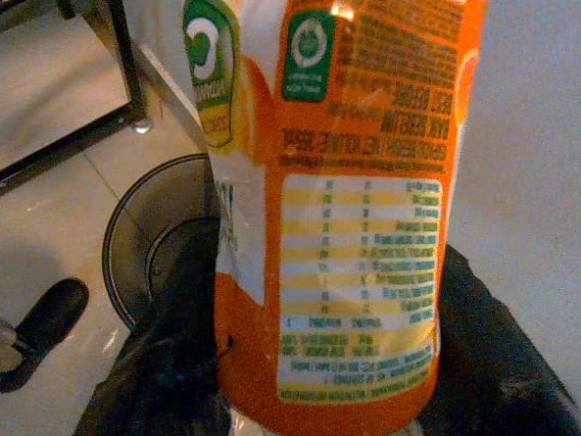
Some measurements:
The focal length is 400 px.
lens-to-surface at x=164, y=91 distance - 717 mm
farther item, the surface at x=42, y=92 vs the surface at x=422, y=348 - The surface at x=42, y=92
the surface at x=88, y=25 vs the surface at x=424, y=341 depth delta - 631 mm
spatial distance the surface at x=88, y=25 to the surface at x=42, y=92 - 150 mm
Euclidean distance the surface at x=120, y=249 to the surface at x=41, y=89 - 339 mm
